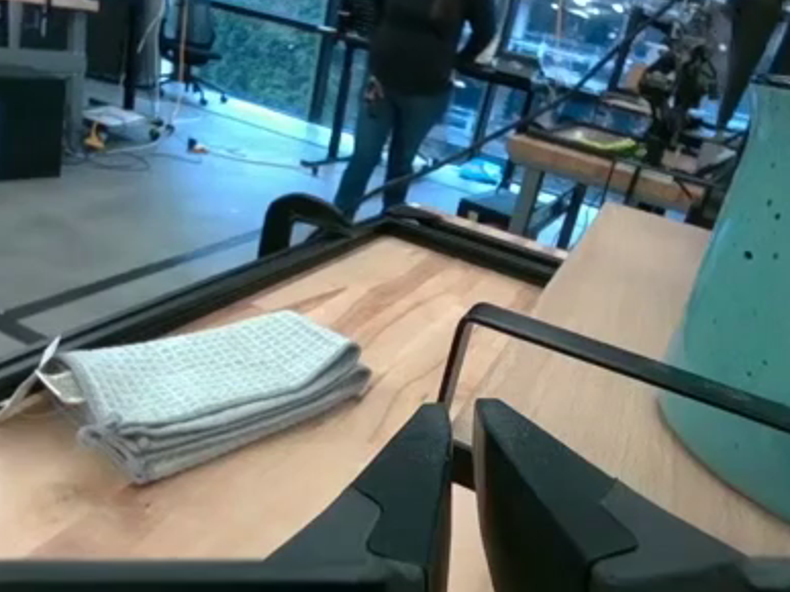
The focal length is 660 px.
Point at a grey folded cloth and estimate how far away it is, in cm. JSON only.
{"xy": [217, 390], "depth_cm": 39.7}
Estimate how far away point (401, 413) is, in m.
0.454
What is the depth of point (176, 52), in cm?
477.3
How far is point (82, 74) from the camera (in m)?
3.460
